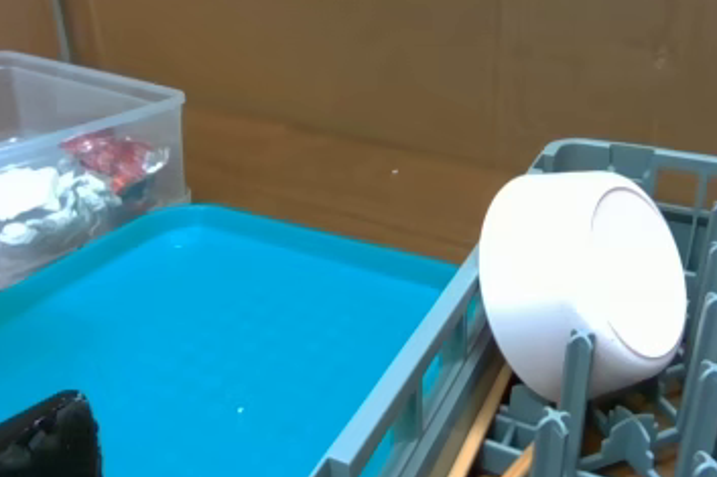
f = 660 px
How far the fingers are from the teal tray near [222, 321]? I need it in m. Answer in JSON. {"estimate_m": 0.367}
